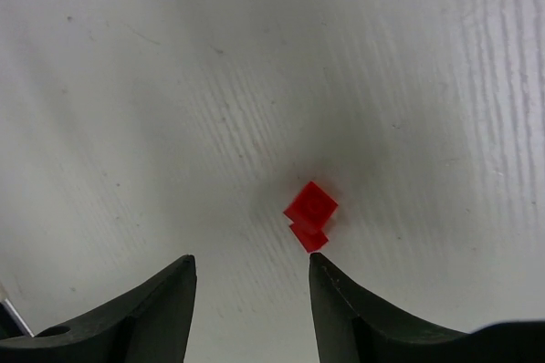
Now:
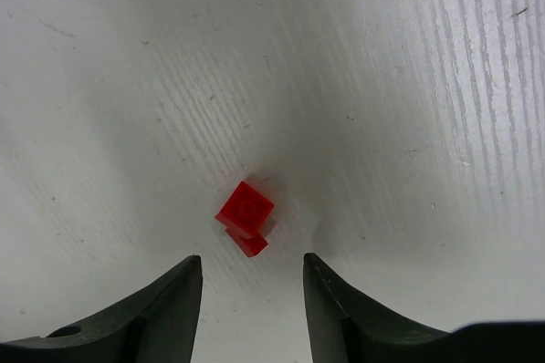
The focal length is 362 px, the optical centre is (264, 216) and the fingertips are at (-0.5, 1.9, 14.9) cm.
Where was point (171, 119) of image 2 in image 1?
[234, 119]
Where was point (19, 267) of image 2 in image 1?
[76, 247]
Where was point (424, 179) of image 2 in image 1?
[460, 186]
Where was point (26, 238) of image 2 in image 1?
[87, 220]
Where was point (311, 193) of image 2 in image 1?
[355, 193]
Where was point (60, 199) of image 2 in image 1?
[124, 185]
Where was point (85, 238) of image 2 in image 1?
[141, 223]
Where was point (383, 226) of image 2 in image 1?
[419, 228]
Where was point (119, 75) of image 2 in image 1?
[192, 78]
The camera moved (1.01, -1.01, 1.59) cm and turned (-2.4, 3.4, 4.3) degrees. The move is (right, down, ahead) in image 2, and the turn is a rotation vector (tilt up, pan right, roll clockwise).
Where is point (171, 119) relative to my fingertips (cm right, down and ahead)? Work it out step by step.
Match in image 1: (234, 119)
Lens distortion: small
With the camera's turn undone = (234, 119) rotated by (2.4, -3.4, -4.3) degrees = (204, 105)
Disparity in x = 204 - 171 = 33 px
Pixels from centre = 204 - 264 = -60 px
Depth = (focal length * move right - pixels from centre * move ahead) / disparity = (362 * 1.01 - (-60) * 1.59) / 33 = (365.62 - (-95.4)) / 33 = 461.02 / 33 = 14.0 cm
Right of the camera = (x - centre x) * depth / focal length = (171 - 264) * 14.0 / 362 = -3.6 cm
Down from the camera = (y - centre y) * depth / focal length = (119 - 216) * 14.0 / 362 = -3.8 cm
Offset = (right, down, depth) - fingertips = (-3.6, -3.8, 14.0) - (-0.5, 1.9, 14.9) = (-3.1, -5.7, -0.9) cm
Would the fingertips close on that exact spot? no
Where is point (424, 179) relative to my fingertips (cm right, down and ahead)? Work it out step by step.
Match in image 1: (460, 186)
Lens distortion: small
With the camera's turn undone = (460, 186) rotated by (2.4, -3.4, -4.3) degrees = (431, 158)
Disparity in y = 158 - 179 = -21 px
Pixels from centre = 158 - 216 = -58 px
Depth = (focal length * move down - pixels from centre * move ahead) / disparity = (362 * (-1.01) - (-58) * 1.59) / (-21) = (-365.62 - (-92.22)) / (-21) = -273.4 / (-21) = 13.0 cm
Right of the camera = (x - centre x) * depth / focal length = (424 - 264) * 13.0 / 362 = 5.7 cm
Down from the camera = (y - centre y) * depth / focal length = (179 - 216) * 13.0 / 362 = -1.3 cm
Offset = (right, down, depth) - fingertips = (5.7, -1.3, 13.0) - (-0.5, 1.9, 14.9) = (6.2, -3.2, -1.9) cm
Would the fingertips close on that exact spot? no
